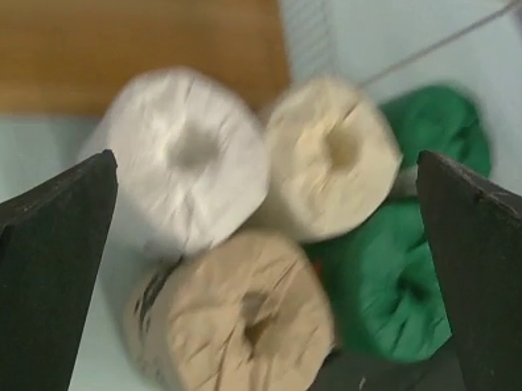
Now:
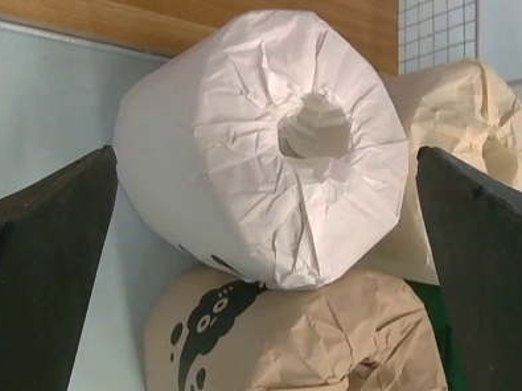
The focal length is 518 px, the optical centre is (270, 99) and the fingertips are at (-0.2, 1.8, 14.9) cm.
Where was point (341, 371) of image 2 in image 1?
[232, 297]
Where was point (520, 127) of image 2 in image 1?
[363, 117]
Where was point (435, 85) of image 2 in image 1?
[284, 100]
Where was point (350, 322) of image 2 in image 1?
[236, 265]
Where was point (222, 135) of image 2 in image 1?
[127, 160]
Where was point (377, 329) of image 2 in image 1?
[259, 270]
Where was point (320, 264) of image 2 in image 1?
[208, 230]
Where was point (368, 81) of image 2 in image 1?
[228, 108]
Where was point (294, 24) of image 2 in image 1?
[167, 81]
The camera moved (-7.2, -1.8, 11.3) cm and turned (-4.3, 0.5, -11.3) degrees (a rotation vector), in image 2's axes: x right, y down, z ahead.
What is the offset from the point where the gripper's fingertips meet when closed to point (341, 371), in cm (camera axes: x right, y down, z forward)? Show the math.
Match in image 1: (232, 297)
Lens distortion: small
Without the rotation = (232, 297) rotated by (4.3, -0.5, 11.3) degrees = (195, 243)
Shift in x = 195 - 341 = -146 px
Pixels from centre = 195 - 270 = -75 px
Depth = (focal length * move right - pixels from centre * move ahead) / shift = (518 * (-7.2) - (-75) * 11.3) / (-146) = (-3729.6 - (-847.5)) / (-146) = -2882.1 / (-146) = 19.7 cm
Right of the camera ≈ 2.7 cm
Down from the camera ≈ 10.5 cm
From the fingertips = (right, down, depth) - fingertips = (2.7, 10.5, 19.7) - (-0.2, 1.8, 14.9) = (2.9, 8.7, 4.8) cm
Between the fingers? no
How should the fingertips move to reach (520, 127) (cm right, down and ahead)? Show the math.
Match in image 1: (363, 117)
Lens distortion: small
Without the rotation = (363, 117) rotated by (4.3, -0.5, 11.3) degrees = (357, 96)
Shift in x = 357 - 520 = -163 px
Pixels from centre = 357 - 270 = 87 px
Depth = (focal length * move right - pixels from centre * move ahead) / shift = (518 * (-7.2) - 87 * 11.3) / (-163) = (-3729.6 - 983.1) / (-163) = -4712.7 / (-163) = 28.9 cm
Right of the camera ≈ 14.1 cm
Down from the camera ≈ 1.6 cm
From the fingertips = (right, down, depth) - fingertips = (14.1, 1.6, 28.9) - (-0.2, 1.8, 14.9) = (14.3, -0.2, 14.0) cm
Between the fingers? no
